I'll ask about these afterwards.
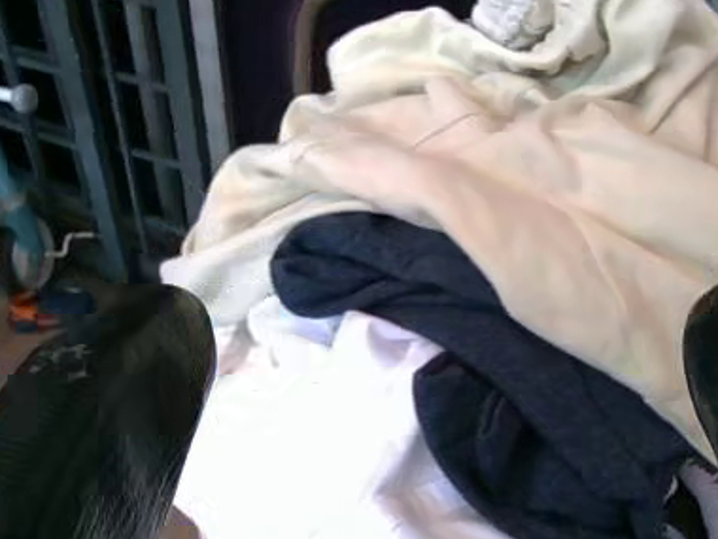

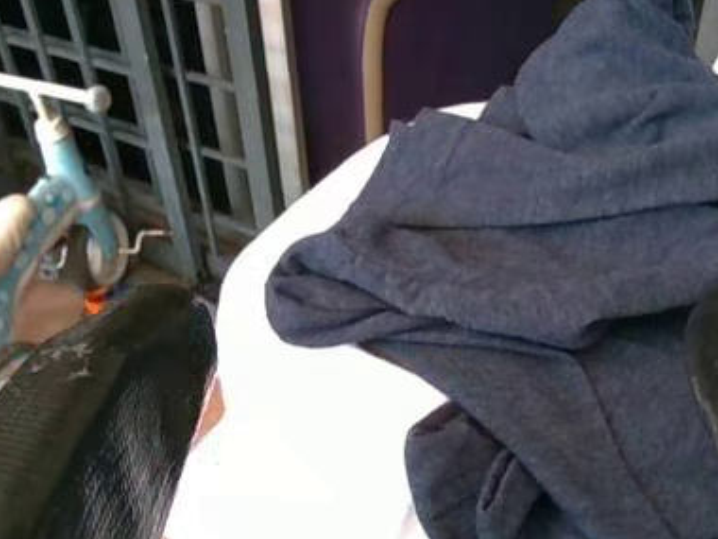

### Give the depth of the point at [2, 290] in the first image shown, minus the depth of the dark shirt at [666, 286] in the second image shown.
1106 millimetres

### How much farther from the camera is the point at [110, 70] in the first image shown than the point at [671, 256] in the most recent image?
956 millimetres

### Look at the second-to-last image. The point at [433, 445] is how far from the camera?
217 millimetres

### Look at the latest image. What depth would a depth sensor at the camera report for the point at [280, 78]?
1151 millimetres

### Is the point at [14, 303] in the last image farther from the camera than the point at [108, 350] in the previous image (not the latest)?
yep

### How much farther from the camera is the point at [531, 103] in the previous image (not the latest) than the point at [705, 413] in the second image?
196 millimetres

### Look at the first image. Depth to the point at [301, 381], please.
269 millimetres

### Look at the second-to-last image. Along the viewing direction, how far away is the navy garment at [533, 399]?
230 millimetres

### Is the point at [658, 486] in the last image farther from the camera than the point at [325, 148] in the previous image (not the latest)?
nope

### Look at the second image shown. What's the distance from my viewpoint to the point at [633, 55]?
269 millimetres

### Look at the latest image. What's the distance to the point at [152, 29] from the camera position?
1131 millimetres

